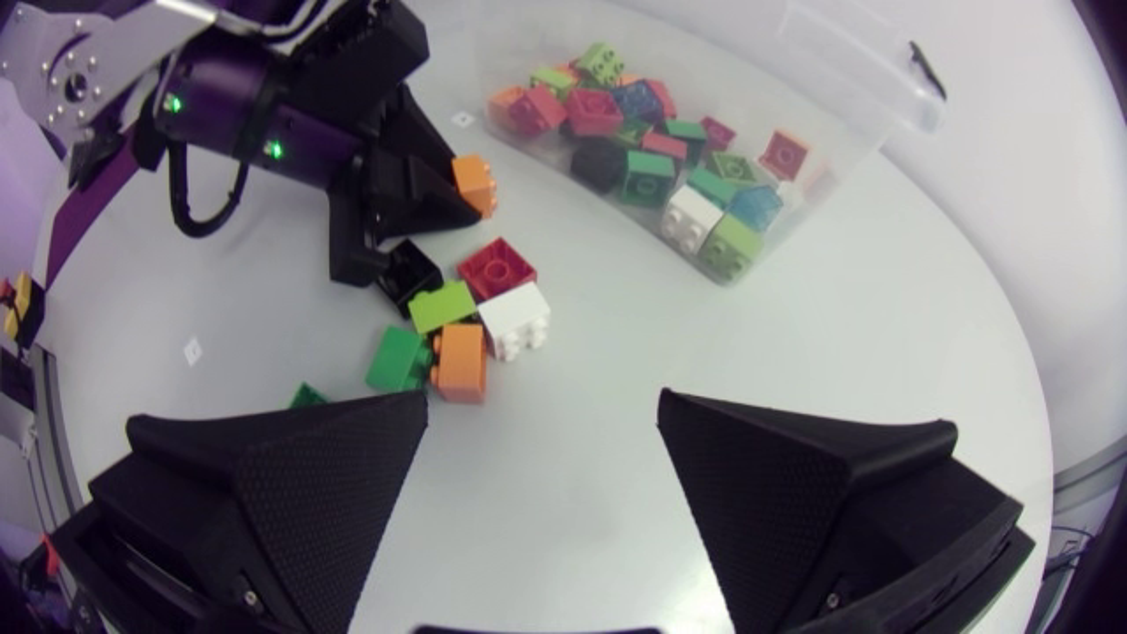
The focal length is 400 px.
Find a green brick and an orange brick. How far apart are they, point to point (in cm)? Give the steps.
Green brick: pixel (441, 307), depth: about 19.3 cm
Orange brick: pixel (460, 342), depth: about 18.5 cm
Difference in the image plane: about 2.0 cm
Depth difference = 19.3 - 18.5 = 0.8 cm
Straight-line distance = sqrt(difference in the image plane^2 + depth difference^2) = sqrt(2.0^2 + 0.8^2) = 2.2 cm
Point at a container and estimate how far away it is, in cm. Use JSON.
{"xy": [710, 115], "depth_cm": 16.1}
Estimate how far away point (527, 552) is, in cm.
16.7
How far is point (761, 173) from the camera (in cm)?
16.4
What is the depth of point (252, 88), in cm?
12.0
